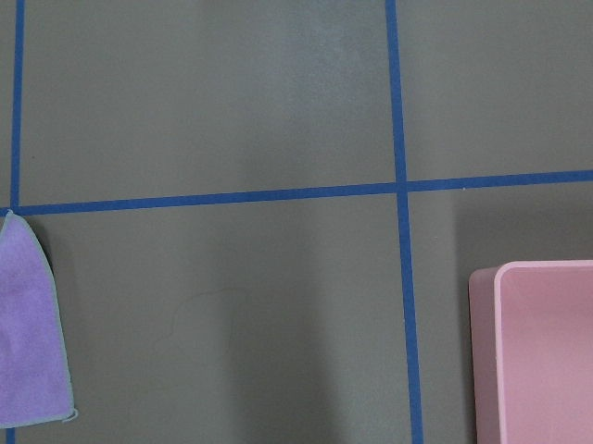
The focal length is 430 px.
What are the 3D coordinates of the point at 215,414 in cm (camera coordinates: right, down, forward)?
(-7.9, 18.8, 41.3)

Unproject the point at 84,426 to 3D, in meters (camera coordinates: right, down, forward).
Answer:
(-0.213, 0.207, 0.428)

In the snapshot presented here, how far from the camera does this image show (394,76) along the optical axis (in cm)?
41.7

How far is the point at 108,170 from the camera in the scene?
44.6 centimetres

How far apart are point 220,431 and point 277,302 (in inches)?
5.34

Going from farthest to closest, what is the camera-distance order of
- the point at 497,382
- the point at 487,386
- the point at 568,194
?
1. the point at 568,194
2. the point at 487,386
3. the point at 497,382

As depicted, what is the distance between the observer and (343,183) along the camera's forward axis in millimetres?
415

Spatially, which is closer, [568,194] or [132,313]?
[568,194]

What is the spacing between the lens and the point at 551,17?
0.40m

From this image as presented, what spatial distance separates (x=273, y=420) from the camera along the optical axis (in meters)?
0.41

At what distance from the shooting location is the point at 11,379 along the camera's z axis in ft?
1.43

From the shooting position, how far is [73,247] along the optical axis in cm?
44.5

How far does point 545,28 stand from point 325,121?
0.22m

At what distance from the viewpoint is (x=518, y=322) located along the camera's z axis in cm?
38.3

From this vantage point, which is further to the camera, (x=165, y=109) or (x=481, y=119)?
(x=165, y=109)

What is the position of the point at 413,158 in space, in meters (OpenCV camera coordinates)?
(0.111, -0.059, 0.409)

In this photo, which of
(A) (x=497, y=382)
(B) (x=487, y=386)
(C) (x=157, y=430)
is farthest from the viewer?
(C) (x=157, y=430)

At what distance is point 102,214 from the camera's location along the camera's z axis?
44.3cm

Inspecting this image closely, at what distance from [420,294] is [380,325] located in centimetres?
4.7

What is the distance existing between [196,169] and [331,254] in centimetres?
16.0

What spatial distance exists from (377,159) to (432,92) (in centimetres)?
8.3

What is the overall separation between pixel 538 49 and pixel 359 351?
0.33 meters
